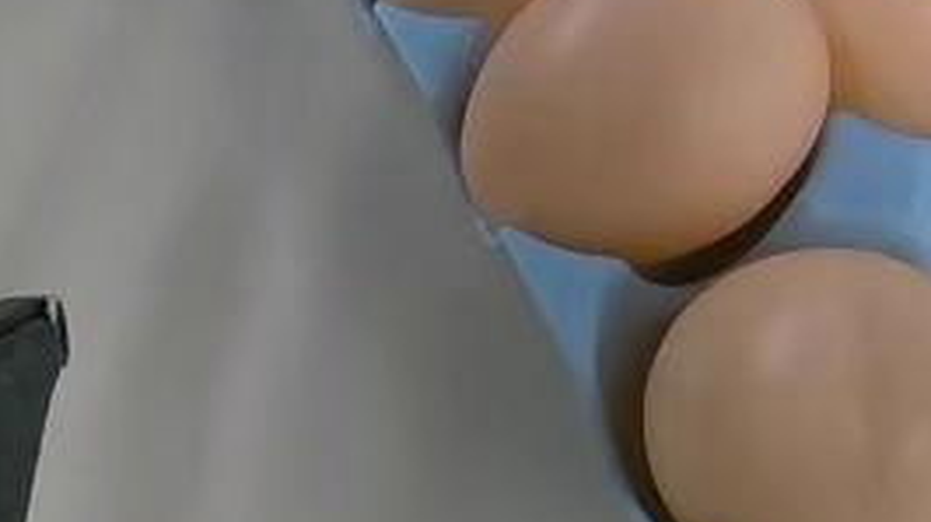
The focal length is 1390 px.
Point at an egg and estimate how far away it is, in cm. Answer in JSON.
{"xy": [642, 110], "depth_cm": 17.9}
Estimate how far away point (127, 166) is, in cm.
23.1
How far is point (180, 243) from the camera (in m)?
0.219
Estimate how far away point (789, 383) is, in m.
0.154
